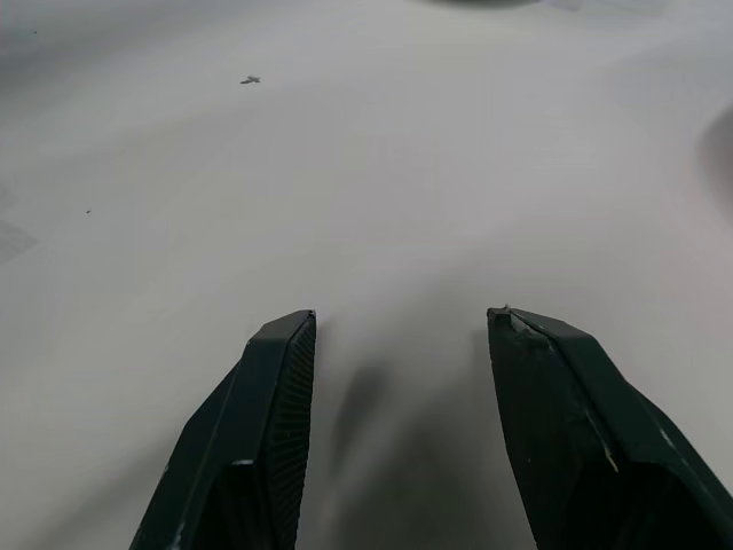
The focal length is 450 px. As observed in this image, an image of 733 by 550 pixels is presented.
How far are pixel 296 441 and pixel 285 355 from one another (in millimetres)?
15

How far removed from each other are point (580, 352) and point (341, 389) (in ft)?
0.183

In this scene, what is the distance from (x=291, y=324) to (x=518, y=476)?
0.163 feet

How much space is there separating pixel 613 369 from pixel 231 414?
0.056 metres

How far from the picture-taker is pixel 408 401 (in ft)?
0.343

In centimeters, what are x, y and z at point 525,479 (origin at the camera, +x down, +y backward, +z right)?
(3.5, -7.7, 2.9)

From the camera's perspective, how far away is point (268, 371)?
7.0cm

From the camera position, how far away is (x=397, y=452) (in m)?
0.098

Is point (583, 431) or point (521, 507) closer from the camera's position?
point (583, 431)

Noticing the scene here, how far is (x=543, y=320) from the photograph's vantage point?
85mm

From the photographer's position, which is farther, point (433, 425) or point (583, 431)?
point (433, 425)

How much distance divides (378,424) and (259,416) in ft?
0.146

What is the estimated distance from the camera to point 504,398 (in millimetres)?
90

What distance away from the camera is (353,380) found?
0.108 meters

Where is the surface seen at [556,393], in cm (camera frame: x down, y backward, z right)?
(1.8, -6.8, 3.0)

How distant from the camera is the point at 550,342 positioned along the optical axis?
7.3cm

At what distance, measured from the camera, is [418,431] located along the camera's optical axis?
0.329ft

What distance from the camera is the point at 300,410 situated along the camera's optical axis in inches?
3.14

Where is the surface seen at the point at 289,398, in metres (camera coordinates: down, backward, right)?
(0.020, -0.073, -0.011)
